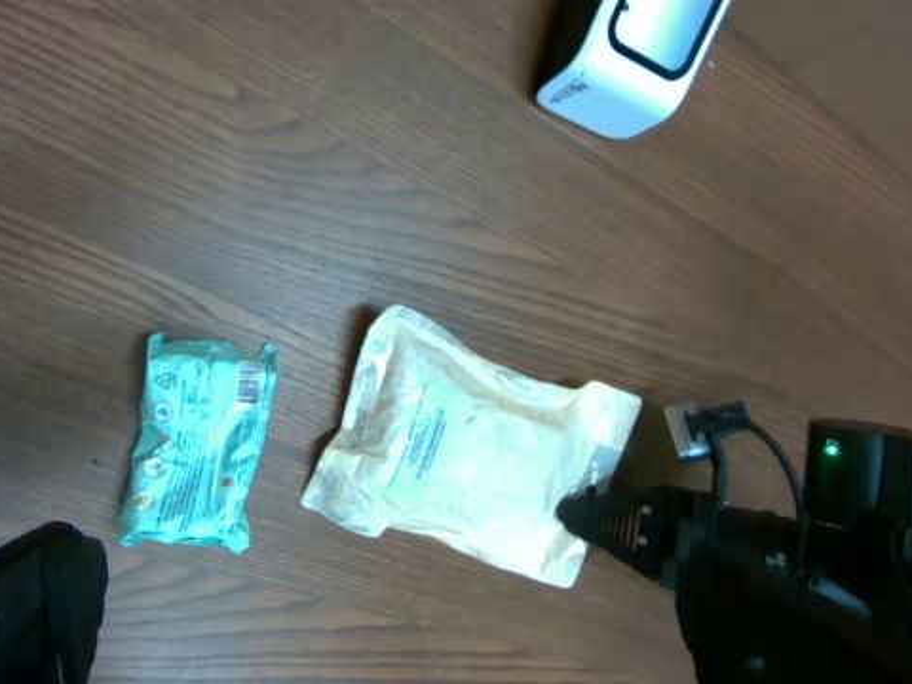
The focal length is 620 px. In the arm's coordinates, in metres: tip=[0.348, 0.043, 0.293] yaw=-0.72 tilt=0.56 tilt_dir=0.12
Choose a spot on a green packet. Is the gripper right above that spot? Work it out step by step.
Green packet: at (206, 405)
Where the gripper would land: (198, 380)
Error right in the picture ≈ 0.004 m
Error up in the picture ≈ -0.014 m
Picture right, in the arm's axes = (cos(yaw), sin(yaw)) = (cos(-0.72), sin(-0.72)) = (0.752, -0.659)
Picture up, in the arm's axes = (-sin(yaw), cos(yaw)) = (0.659, 0.752)
Move = error right · picture right + error up · picture up = 0.004 · (0.752, -0.659) + (-0.014) · (0.659, 0.752) = (-0.006, -0.013) m
Target = tip + move = (0.348, 0.043) + (-0.006, -0.013) = (0.342, 0.030) m
Distance to move = √((-0.006)² + (-0.013)²) = 0.014 m
Lined up (within 0.02 m)? 0.014 < 0.02, so yes
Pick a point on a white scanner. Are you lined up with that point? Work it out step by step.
White scanner: at (627, 44)
Where the gripper would land: (198, 380)
Error right in the picture ≈ 0.262 m
Error up in the picture ≈ 0.214 m
Picture right, in the arm's axes = (cos(yaw), sin(yaw)) = (cos(-0.72), sin(-0.72)) = (0.752, -0.659)
Picture up, in the arm's axes = (-sin(yaw), cos(yaw)) = (0.659, 0.752)
Move = error right · picture right + error up · picture up = 0.262 · (0.752, -0.659) + 0.214 · (0.659, 0.752) = (0.338, -0.012) m
Target = tip + move = (0.348, 0.043) + (0.338, -0.012) = (0.686, 0.031) m
Distance to move = √(0.338² + (-0.012)²) = 0.338 m
Lined up (within 0.02 m)? 0.338 ≥ 0.02, so no
